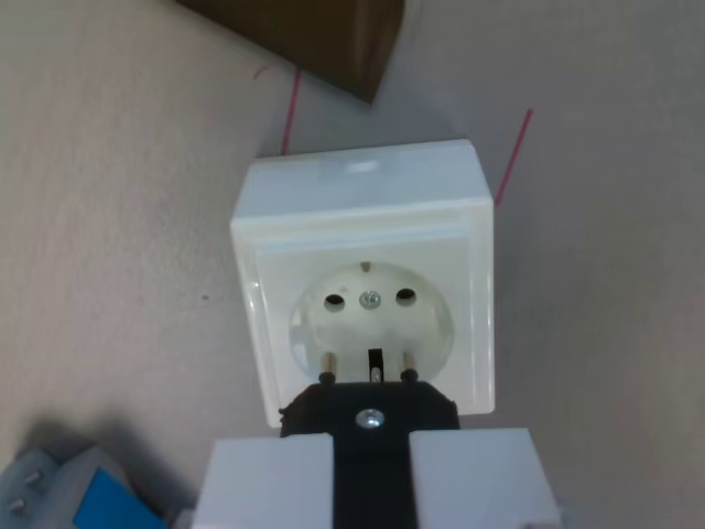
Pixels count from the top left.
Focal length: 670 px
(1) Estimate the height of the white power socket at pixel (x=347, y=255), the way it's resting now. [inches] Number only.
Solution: 2.0
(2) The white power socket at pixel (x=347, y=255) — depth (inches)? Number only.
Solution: 6.0
